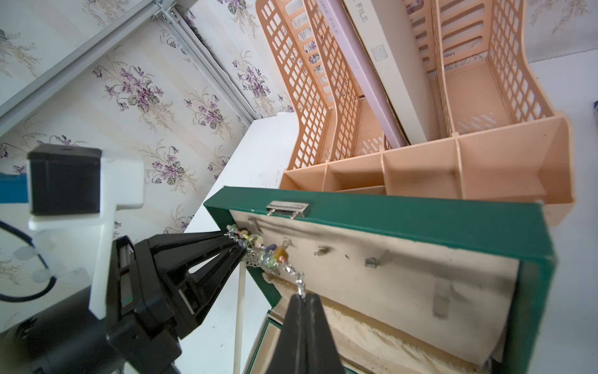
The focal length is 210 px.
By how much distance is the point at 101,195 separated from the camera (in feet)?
0.367

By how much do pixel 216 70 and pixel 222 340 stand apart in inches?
27.11

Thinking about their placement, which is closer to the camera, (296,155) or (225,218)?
(225,218)

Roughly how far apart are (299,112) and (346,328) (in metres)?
0.343

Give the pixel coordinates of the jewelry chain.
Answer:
(268, 256)

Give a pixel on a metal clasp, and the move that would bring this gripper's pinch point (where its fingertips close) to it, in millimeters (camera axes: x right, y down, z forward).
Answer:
[286,206], offset (-10, -38, 43)

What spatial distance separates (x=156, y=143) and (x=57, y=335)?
0.572 meters

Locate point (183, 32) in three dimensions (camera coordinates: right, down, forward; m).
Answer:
(-0.335, -0.405, 0.594)

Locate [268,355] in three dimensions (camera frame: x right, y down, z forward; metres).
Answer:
(-0.038, 0.186, 0.247)

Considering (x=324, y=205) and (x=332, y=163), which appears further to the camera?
(x=332, y=163)

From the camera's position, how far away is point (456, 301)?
11.8 centimetres

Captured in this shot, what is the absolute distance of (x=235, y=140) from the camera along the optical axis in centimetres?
77.8

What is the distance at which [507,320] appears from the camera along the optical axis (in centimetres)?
10.7

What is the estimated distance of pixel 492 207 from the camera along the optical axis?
8.7 cm

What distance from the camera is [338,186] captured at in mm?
327

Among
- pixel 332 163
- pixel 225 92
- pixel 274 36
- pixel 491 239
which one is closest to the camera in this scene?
pixel 491 239

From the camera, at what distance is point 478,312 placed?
113 millimetres

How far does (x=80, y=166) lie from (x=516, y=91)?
44.9cm

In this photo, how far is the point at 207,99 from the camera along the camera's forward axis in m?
0.691
